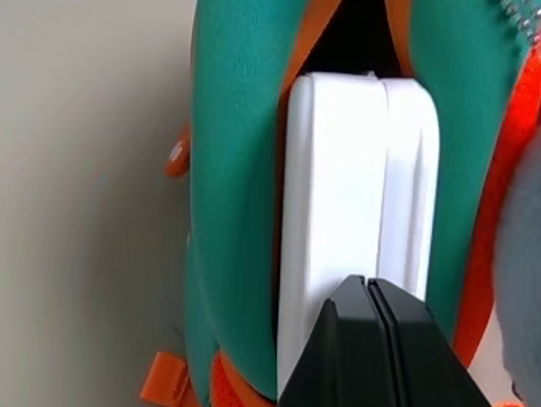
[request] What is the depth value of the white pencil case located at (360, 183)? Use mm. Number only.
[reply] 134
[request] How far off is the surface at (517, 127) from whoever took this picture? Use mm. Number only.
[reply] 148
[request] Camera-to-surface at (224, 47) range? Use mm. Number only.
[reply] 147
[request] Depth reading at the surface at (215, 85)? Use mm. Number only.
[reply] 149
